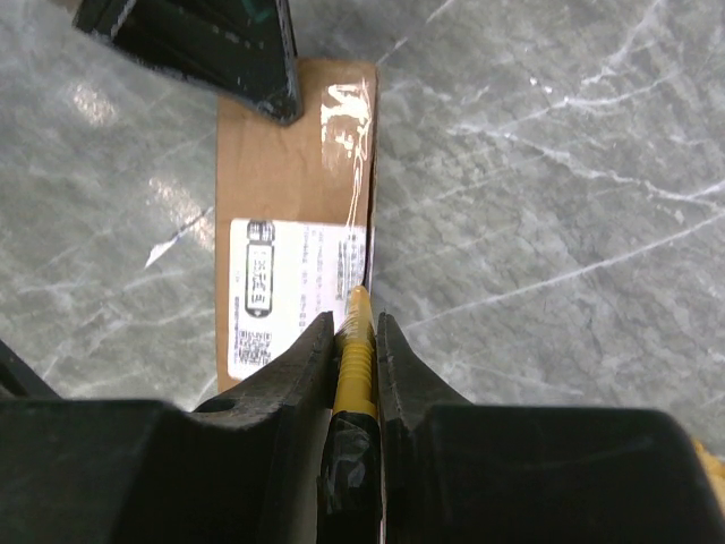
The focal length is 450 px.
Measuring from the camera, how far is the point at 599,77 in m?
0.275

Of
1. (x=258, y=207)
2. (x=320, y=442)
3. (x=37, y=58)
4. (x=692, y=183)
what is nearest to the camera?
(x=320, y=442)

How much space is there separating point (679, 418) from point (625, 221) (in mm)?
149

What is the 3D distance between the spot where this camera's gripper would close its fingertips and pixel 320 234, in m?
0.067

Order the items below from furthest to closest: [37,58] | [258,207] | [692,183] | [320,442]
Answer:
[692,183] > [37,58] > [258,207] > [320,442]

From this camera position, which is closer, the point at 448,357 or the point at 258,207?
the point at 258,207

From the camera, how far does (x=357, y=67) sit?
19.9 cm

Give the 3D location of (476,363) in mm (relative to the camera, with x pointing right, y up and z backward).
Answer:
(71, -63, -300)

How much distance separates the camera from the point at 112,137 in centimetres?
26.6

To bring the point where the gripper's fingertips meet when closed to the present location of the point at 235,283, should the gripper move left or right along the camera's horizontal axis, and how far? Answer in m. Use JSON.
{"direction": "left", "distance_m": 0.057}

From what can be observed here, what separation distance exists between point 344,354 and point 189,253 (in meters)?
0.195

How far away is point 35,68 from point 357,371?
0.927ft

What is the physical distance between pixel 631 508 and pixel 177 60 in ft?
0.592

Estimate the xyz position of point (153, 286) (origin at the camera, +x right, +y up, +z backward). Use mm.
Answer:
(-138, -11, -281)

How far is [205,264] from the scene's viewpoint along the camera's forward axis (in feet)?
0.920

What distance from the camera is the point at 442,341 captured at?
0.296 meters

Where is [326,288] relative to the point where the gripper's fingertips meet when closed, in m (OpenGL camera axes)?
(-0.015, 0.010, -0.057)

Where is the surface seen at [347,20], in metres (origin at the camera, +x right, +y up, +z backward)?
(-0.014, 0.147, -0.263)

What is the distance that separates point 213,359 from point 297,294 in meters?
0.119

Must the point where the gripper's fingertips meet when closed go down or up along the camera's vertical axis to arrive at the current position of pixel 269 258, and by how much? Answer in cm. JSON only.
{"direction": "up", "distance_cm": 2.3}

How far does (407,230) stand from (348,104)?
0.102 meters

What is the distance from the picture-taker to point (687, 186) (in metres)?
0.288

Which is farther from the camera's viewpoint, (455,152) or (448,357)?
(448,357)

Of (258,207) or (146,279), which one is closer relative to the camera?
(258,207)

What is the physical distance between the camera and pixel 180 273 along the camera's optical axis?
28.1cm

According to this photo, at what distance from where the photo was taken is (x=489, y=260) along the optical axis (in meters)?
0.289

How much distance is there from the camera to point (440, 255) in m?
0.287
